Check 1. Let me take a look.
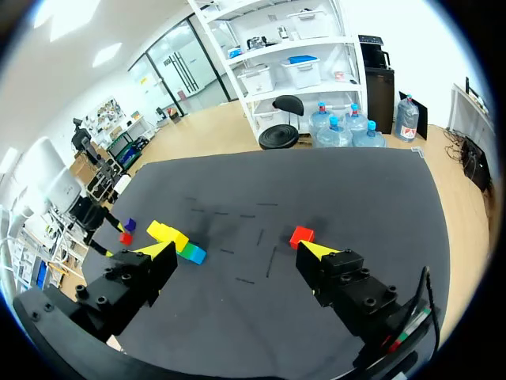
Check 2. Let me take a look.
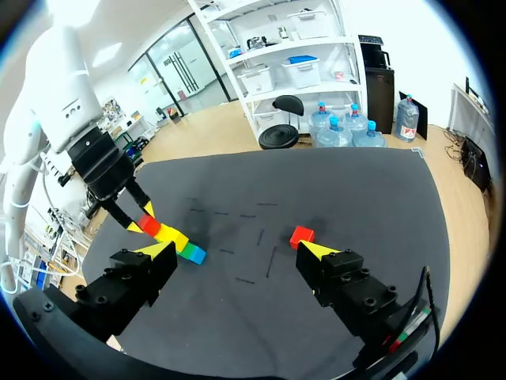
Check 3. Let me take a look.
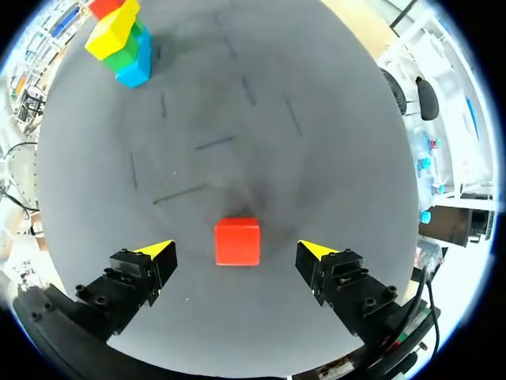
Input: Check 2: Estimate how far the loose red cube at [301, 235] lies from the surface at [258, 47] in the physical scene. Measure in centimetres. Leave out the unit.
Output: 153.5
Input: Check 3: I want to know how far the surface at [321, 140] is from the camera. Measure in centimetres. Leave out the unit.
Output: 13.8
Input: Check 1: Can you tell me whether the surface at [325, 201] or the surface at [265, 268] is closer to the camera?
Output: surface at [265, 268]
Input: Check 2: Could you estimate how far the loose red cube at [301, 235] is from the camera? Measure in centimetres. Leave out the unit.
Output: 24.2
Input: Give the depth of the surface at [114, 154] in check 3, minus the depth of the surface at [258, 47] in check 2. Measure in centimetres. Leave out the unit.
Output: -94.8
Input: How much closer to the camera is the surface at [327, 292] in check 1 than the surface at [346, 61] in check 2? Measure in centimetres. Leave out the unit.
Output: 98.4
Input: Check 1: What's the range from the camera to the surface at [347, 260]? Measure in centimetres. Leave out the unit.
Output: 6.3
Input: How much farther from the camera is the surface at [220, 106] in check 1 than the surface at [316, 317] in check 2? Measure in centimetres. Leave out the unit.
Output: 319.0
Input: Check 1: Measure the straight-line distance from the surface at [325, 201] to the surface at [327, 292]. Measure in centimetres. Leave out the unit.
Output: 26.4
